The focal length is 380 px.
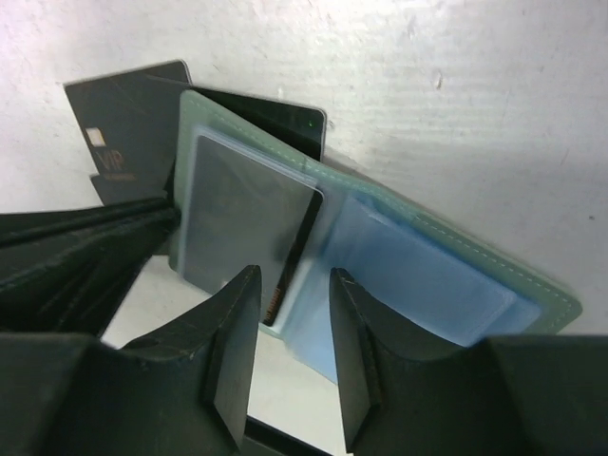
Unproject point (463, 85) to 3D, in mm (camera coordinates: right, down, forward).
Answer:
(46, -40, 106)

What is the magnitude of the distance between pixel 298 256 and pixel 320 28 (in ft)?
0.276

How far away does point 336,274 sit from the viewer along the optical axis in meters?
0.132

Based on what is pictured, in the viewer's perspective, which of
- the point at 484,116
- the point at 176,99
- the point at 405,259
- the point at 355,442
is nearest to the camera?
the point at 355,442

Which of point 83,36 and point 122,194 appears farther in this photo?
point 122,194

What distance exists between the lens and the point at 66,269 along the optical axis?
0.488 ft

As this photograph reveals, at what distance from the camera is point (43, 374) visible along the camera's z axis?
3.1cm

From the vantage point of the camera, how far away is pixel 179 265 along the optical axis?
0.641 ft

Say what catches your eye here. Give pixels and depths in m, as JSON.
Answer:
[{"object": "sage-green card holder", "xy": [546, 294], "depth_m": 0.119}]

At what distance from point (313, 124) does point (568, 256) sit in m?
0.092

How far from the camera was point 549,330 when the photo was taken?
12.3cm

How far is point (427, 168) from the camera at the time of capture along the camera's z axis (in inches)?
4.79

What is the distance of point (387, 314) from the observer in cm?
9.4

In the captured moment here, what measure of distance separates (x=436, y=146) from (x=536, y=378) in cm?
9.6

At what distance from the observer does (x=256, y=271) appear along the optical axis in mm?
137

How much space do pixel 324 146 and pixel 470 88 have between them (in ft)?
0.167

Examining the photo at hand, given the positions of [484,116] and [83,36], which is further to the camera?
[83,36]

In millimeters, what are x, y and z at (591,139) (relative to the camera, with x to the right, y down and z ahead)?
(76, -23, 97)
